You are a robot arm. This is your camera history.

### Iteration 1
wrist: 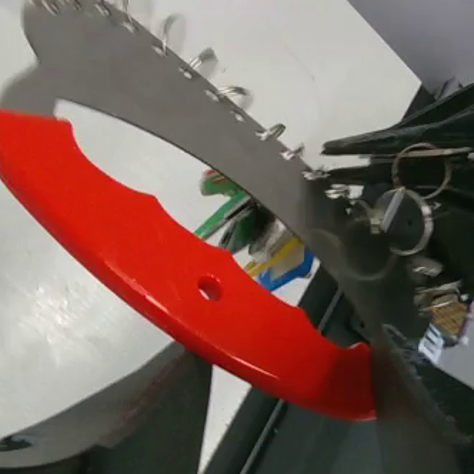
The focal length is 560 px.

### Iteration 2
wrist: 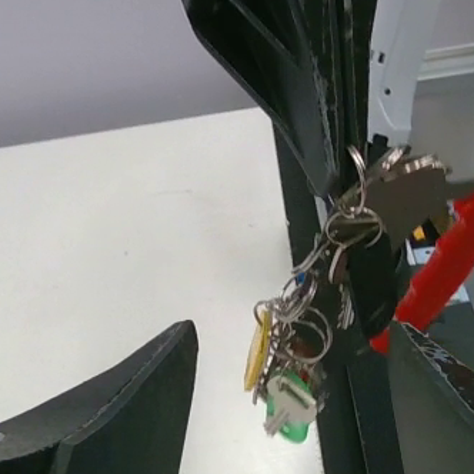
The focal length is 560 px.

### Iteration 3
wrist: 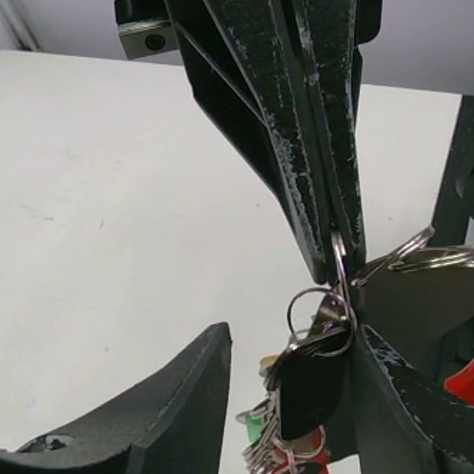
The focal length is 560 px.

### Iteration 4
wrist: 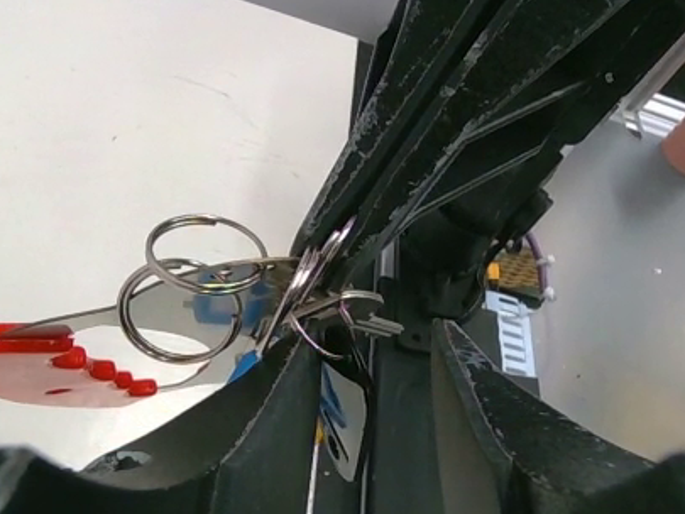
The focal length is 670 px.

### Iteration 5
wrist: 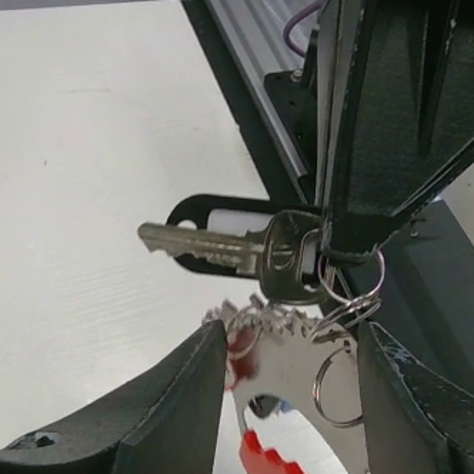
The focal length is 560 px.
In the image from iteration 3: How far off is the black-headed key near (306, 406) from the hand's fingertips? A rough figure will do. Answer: around 1in
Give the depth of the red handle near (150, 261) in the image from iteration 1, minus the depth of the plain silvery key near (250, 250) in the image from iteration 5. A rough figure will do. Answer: -1in
